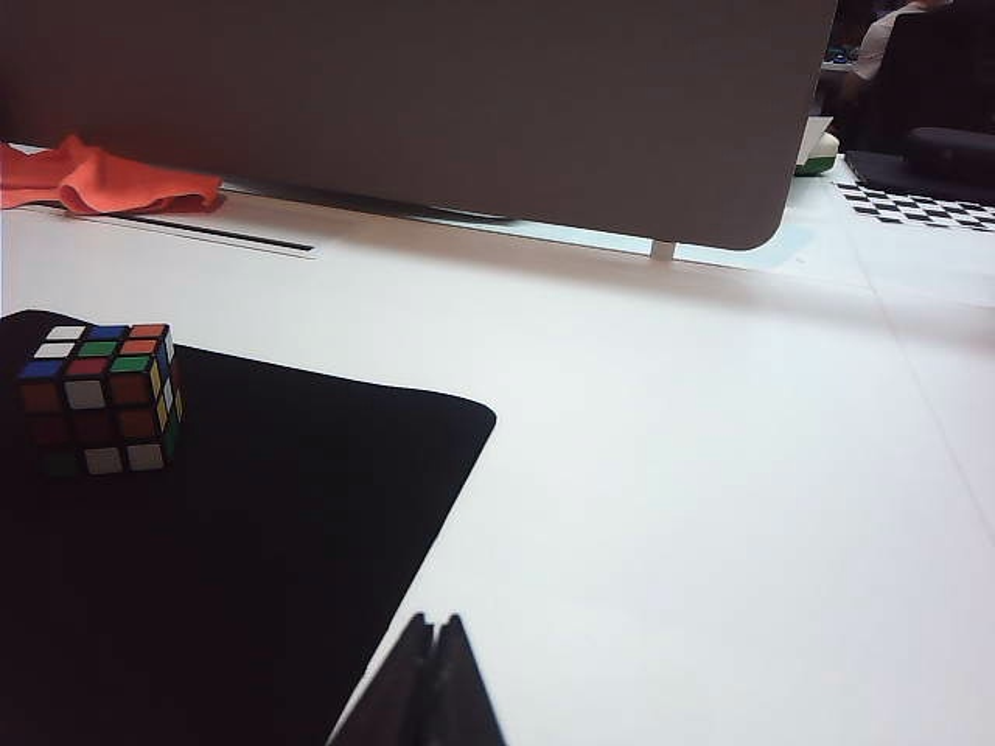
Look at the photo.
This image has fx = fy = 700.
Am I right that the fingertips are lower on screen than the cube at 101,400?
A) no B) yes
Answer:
B)
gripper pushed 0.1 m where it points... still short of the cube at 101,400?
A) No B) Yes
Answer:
B)
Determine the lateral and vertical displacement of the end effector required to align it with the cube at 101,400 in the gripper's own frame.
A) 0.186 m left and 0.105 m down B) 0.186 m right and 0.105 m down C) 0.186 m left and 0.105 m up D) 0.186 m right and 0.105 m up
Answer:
A)
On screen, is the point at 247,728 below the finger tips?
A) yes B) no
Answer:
A)
